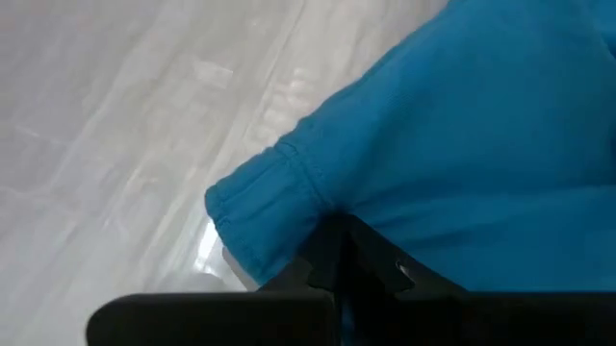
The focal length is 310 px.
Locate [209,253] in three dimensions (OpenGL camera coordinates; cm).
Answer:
(-4.2, -3.2, -12.8)

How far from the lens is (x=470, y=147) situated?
5.16 inches

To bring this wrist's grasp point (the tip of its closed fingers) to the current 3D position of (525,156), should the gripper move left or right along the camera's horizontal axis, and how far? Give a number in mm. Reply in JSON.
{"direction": "right", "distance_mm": 84}

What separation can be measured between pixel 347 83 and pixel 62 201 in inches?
5.35

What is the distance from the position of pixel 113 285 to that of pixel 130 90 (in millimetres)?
85

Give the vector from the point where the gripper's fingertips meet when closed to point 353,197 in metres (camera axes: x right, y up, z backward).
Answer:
(0.005, 0.011, -0.003)

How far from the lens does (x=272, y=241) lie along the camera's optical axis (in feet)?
0.337

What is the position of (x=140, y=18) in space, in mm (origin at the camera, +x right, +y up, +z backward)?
(-83, 77, -151)

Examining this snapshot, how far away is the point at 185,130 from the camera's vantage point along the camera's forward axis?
140 millimetres

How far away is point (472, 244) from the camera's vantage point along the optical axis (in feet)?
0.411

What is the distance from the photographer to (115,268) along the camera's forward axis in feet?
0.405

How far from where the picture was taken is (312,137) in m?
0.108

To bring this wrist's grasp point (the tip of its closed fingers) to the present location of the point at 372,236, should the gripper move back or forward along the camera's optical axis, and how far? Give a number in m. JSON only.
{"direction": "back", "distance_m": 0.024}

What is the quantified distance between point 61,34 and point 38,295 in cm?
11.7

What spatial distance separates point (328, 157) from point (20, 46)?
0.154 meters

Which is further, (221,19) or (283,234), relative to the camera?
(221,19)

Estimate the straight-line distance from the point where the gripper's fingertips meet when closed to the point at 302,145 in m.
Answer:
0.032

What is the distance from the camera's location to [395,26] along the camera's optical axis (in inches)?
6.39

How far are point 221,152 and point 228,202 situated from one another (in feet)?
0.142

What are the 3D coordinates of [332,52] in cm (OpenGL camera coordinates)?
(1.1, 6.2, -15.5)

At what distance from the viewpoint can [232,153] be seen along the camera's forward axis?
0.139 meters

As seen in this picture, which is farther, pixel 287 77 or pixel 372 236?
pixel 287 77

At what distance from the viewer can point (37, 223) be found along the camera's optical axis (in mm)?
125

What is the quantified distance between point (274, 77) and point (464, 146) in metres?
0.091

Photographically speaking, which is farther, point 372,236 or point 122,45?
point 122,45
